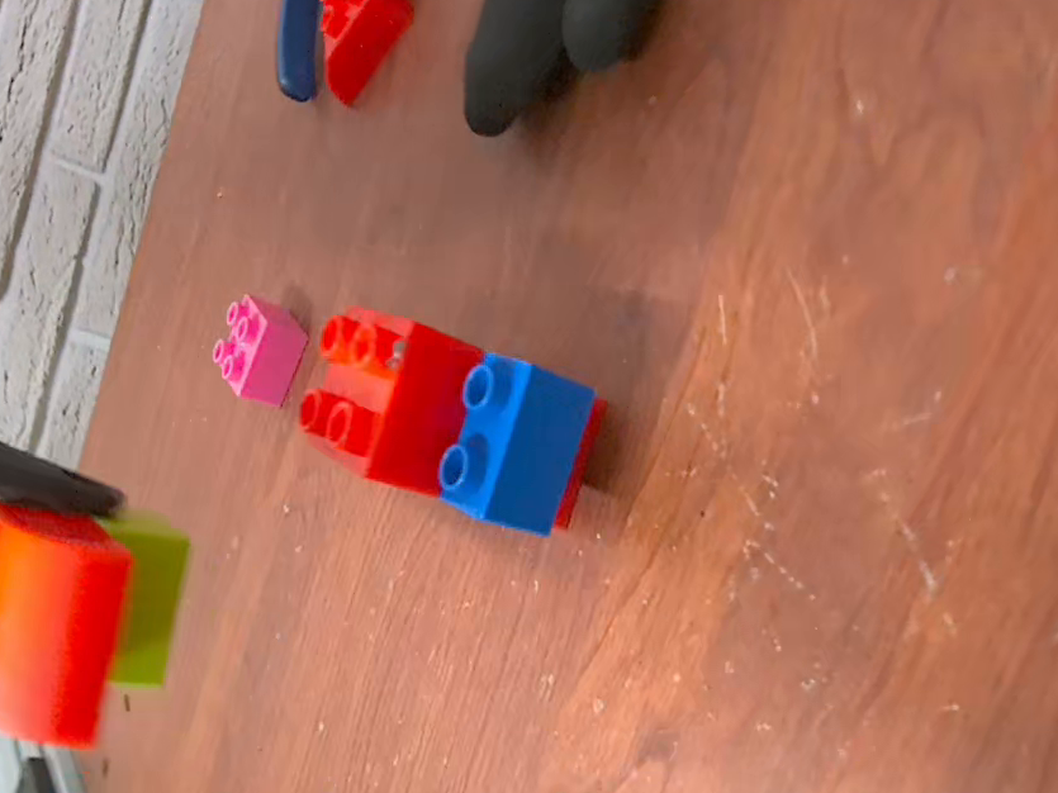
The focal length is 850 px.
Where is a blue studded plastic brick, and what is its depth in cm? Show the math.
Pixel: (515, 457)
Endpoints: (463, 428), (575, 463)
Size in the image = √((575 − 463)² + (463 − 428)²) = 117 px
Real size ≈ 2.4 cm
Depth = focal length × real size ÷ size in the image = 850 × 2.4 ÷ 117 = 17.4 cm
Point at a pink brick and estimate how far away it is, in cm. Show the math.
Pixel: (261, 346)
Endpoints: (242, 395), (276, 304)
Size in the image = √((276 − 242)² + (395 − 304)²) = 97 px
Real size ≈ 3.6 cm
Depth = focal length × real size ÷ size in the image = 850 × 3.6 ÷ 97 = 31.5 cm
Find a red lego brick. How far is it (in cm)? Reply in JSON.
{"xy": [371, 8], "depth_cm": 31.3}
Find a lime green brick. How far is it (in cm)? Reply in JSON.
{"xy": [160, 546], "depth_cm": 18.0}
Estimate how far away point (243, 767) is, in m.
0.312
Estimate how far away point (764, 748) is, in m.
0.154
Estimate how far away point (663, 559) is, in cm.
17.9
